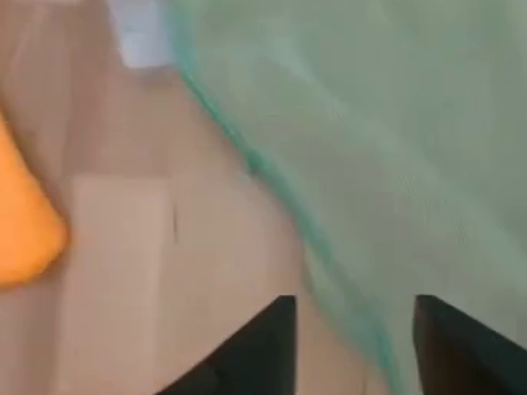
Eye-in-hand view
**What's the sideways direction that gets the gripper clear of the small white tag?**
Right.

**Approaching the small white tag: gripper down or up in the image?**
Up.

